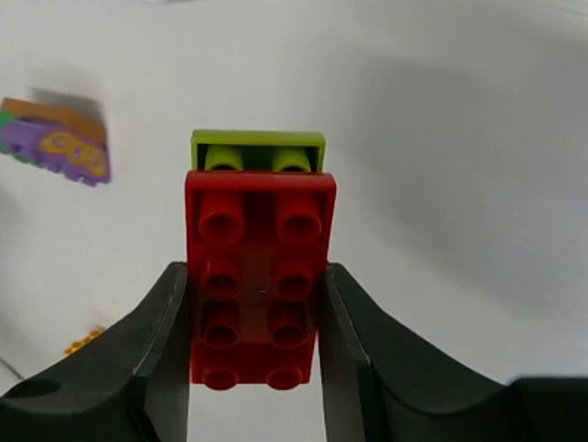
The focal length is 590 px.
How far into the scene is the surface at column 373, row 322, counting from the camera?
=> about 103 millimetres
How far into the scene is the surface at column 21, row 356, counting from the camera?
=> about 497 millimetres
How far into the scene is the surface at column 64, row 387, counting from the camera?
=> about 72 millimetres
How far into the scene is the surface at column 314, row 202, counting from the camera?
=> about 126 millimetres
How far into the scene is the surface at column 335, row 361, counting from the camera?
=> about 115 millimetres
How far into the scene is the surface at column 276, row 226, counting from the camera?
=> about 124 millimetres
